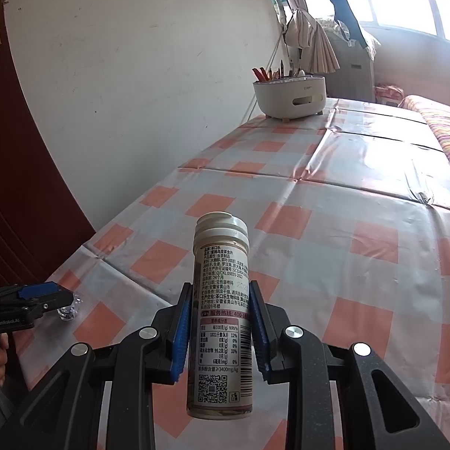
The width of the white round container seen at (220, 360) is 1 inch.
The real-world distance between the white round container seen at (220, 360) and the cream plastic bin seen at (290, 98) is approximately 24 inches.
